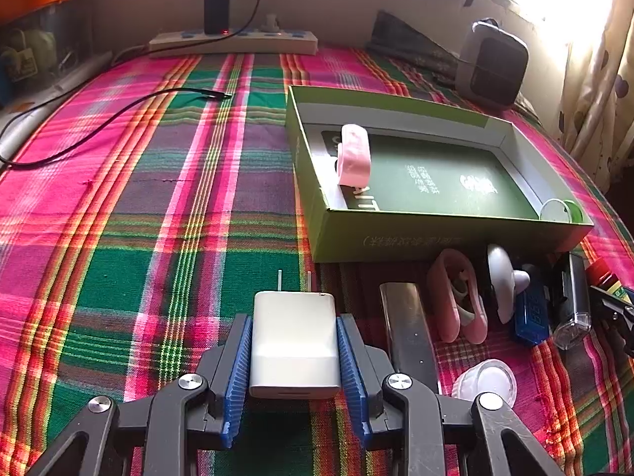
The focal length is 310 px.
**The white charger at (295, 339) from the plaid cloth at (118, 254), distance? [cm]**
approx 10.4 cm

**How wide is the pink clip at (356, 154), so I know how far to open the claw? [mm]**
Around 20 mm, I'd say.

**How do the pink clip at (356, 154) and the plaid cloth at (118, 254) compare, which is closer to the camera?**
The plaid cloth, I think.

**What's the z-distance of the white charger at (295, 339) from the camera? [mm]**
Maybe 107 mm.

